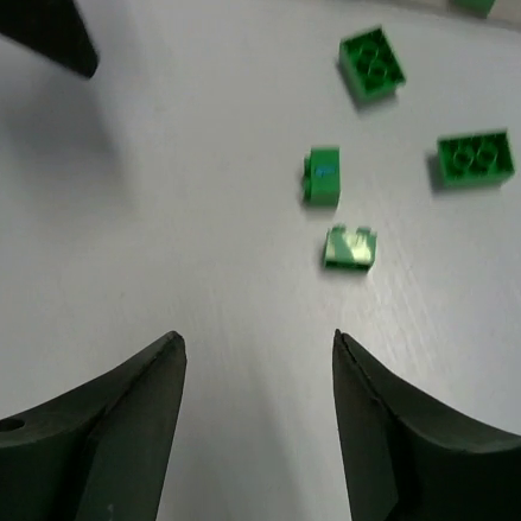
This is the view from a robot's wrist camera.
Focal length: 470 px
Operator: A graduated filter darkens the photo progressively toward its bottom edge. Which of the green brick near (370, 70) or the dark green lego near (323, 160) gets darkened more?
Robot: the dark green lego
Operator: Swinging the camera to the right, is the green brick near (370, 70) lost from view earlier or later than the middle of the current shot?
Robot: later
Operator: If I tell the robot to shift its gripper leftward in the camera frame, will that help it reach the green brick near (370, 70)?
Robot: no
